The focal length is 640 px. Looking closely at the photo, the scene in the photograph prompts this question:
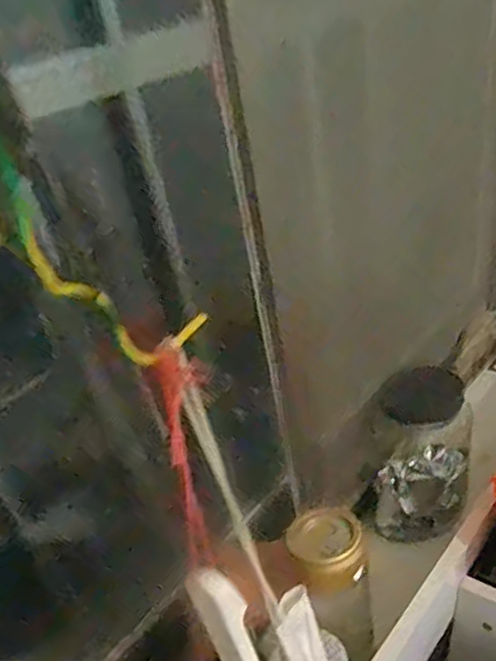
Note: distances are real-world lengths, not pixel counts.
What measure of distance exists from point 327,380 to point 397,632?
0.448m

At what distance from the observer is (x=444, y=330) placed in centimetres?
87.9

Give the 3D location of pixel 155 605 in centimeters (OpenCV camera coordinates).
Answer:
(-7.9, 23.5, 52.1)

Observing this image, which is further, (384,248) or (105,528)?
(384,248)

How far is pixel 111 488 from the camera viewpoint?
54.4 cm

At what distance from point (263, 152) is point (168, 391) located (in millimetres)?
638

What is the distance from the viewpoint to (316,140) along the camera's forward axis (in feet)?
2.816

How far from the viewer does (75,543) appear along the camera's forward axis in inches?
20.77

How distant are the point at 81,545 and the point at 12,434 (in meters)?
0.103

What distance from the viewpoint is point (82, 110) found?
1.820ft

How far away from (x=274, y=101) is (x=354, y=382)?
350 millimetres

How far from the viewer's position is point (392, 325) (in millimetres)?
903

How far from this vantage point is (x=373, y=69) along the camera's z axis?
2.804 ft

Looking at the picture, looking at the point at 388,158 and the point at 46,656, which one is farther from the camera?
the point at 388,158

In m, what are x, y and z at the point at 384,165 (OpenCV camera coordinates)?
(0.184, -0.201, 0.886)

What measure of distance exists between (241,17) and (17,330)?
44.3 cm

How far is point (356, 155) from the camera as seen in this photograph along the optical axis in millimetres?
887

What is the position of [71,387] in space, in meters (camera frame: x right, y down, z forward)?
(-0.139, 0.053, 0.545)

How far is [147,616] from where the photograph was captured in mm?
517

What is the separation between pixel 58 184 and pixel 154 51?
130 millimetres

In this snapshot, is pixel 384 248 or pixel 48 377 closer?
pixel 48 377
